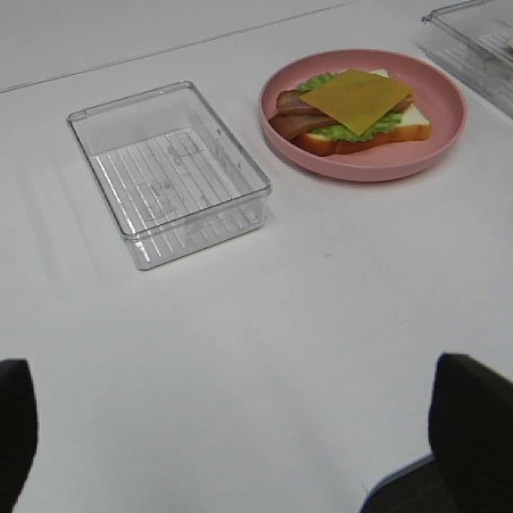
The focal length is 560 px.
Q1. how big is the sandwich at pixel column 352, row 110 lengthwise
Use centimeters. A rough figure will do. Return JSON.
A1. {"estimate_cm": 15}

